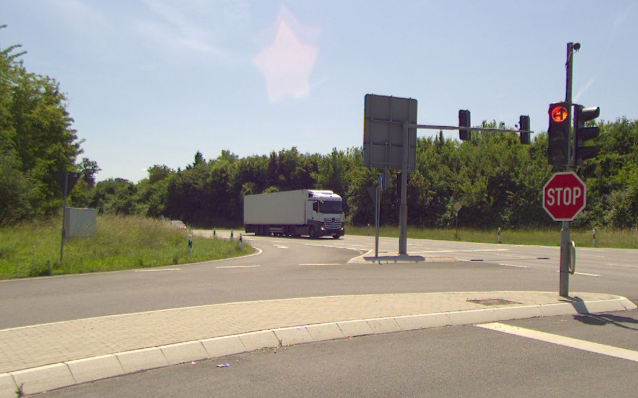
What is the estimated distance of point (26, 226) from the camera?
66.3ft

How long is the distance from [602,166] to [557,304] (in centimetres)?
5129

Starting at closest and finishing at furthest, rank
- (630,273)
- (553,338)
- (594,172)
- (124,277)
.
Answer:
(553,338)
(124,277)
(630,273)
(594,172)

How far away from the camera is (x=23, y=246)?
58.8ft

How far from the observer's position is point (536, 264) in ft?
63.2

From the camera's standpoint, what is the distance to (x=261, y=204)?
187 ft

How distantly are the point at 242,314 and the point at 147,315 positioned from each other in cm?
133

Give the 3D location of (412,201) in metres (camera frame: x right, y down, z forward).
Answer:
(9.90, 0.33, 61.91)

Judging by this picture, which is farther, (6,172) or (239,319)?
(6,172)

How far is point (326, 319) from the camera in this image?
7714 millimetres

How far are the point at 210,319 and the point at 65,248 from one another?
13480mm

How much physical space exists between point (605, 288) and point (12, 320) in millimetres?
11984

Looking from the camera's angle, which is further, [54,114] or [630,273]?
[54,114]

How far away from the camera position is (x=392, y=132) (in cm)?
2548

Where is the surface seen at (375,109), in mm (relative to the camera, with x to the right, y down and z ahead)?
(2387, -3665, 25242)

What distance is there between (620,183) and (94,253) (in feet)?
156

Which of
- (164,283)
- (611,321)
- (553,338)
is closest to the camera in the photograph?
(553,338)

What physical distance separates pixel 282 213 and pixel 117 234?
99.5ft

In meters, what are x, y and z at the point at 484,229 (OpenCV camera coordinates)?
(13.23, 2.40, 46.88)

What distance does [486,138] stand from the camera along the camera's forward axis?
6183cm

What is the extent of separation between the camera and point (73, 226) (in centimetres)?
2130

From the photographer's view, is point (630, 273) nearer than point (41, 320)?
No

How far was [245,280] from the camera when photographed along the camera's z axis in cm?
1359
